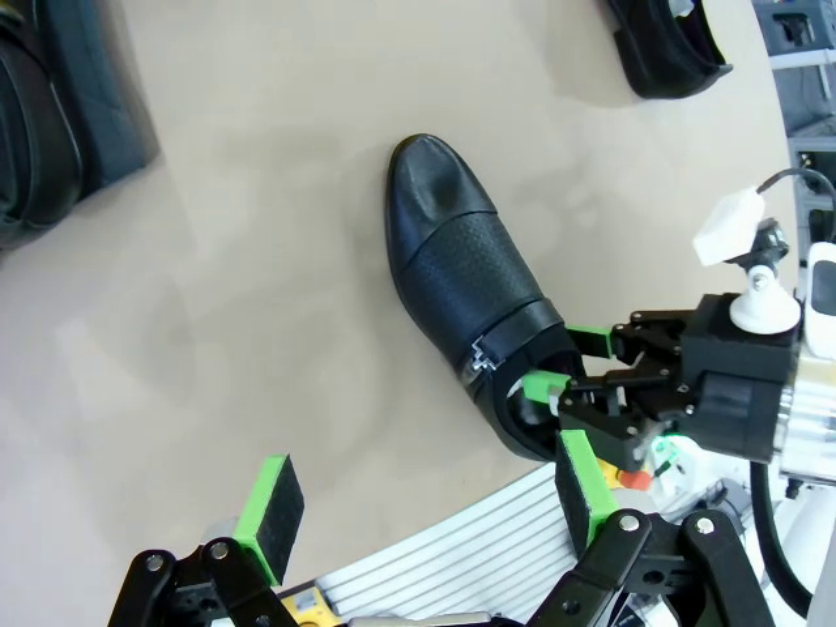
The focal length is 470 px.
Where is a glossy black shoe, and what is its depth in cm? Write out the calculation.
Pixel: (465, 284)
Edge pixels: (423, 331), (528, 269)
Apparent size = √((528 - 423)² + (331 - 269)²) = 122 px
True size ≈ 8.9 cm
Distance from the camera = focal length × true size / apparent size = 470 × 8.9 / 122 = 34.3 cm
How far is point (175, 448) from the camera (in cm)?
33.5
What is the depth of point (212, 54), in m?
0.279
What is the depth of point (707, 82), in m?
0.335
